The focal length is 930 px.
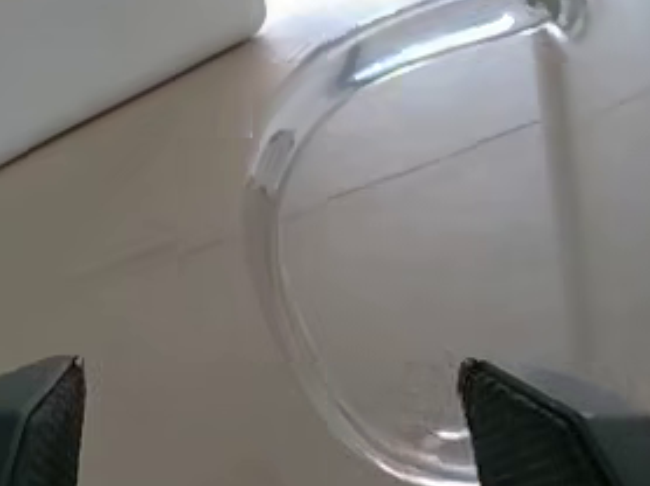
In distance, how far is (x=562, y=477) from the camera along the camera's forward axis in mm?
79

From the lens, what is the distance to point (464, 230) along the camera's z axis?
21.5 cm

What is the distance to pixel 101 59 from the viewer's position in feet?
1.222

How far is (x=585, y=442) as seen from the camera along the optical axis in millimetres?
77

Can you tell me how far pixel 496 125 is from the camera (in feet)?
0.861

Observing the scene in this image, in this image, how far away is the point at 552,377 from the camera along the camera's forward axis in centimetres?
9.6

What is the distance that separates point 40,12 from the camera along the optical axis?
350mm

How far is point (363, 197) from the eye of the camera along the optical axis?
0.798 feet
